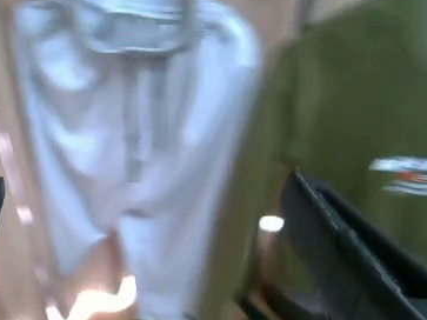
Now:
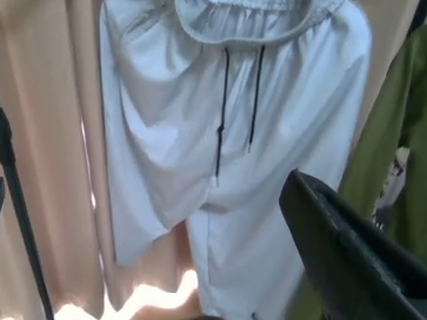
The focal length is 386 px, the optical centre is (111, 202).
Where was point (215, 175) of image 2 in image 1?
[133, 181]
